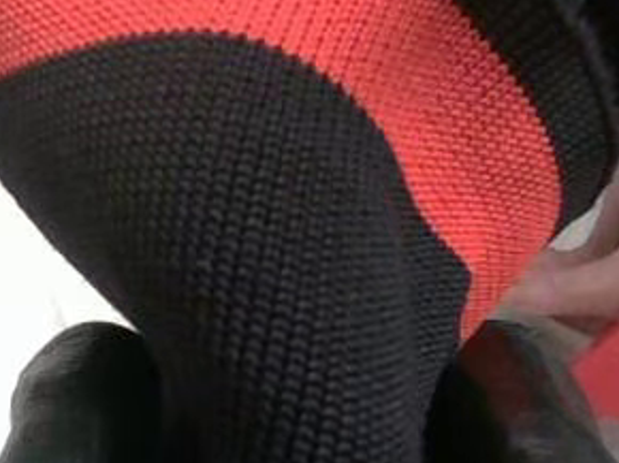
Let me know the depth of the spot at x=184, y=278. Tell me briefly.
Looks like 6.1 cm.
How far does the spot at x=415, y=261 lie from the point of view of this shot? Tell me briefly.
Its depth is about 7.3 cm.
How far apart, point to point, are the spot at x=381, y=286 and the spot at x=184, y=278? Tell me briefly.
I get 1.5 cm.
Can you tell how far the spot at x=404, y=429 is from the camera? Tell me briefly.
It's about 6.2 cm away.
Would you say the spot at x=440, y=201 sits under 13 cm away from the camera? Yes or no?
Yes
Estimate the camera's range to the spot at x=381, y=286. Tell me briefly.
It's 6.4 cm away.
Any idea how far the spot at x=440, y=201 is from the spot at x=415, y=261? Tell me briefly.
About 0.6 cm, straight-line.
